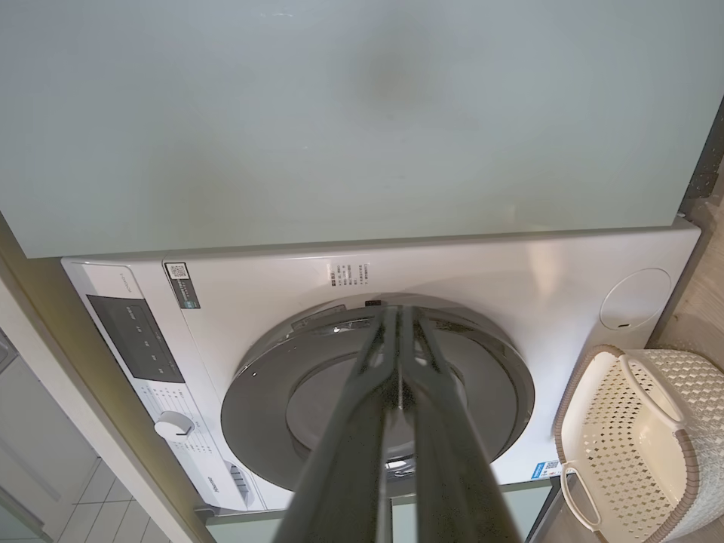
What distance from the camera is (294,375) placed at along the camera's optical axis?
1.710ft

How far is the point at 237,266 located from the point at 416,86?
0.27 metres

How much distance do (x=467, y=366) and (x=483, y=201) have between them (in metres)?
0.23

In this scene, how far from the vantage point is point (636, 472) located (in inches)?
22.09

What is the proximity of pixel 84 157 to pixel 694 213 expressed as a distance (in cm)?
71.5

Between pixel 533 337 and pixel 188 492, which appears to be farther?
pixel 188 492

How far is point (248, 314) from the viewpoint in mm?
469

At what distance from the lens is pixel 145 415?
1.993 feet

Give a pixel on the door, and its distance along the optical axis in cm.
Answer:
[277,377], 51.2 cm

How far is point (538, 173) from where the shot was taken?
0.38 m

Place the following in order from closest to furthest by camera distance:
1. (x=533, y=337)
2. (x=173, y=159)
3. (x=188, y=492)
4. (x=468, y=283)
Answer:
(x=173, y=159), (x=468, y=283), (x=533, y=337), (x=188, y=492)

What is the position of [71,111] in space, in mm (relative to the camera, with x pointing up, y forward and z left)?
(144, 347, 261)

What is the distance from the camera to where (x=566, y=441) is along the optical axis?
0.61 m

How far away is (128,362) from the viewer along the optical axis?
53.2cm

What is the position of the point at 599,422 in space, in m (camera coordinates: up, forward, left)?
(-0.267, 0.597, -0.414)

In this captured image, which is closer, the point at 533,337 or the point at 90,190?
the point at 90,190

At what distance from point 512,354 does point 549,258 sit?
13.4cm

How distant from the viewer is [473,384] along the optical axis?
512 millimetres
